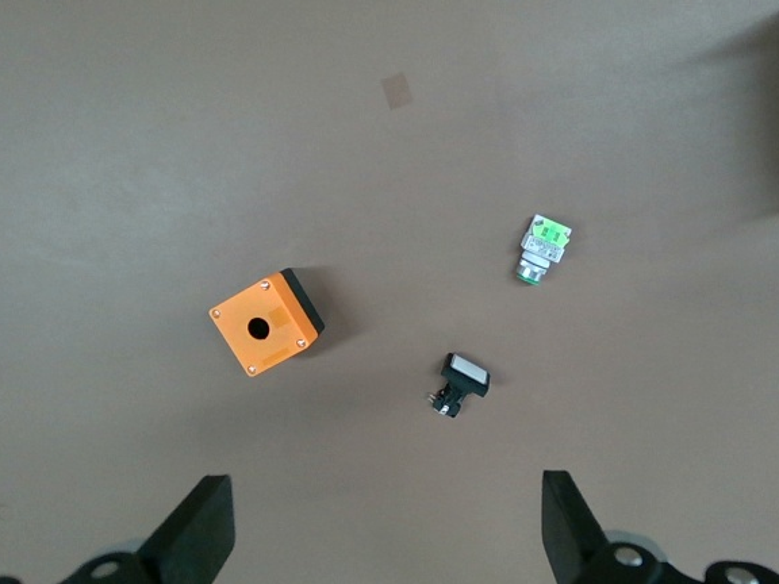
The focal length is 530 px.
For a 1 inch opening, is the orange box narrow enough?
no
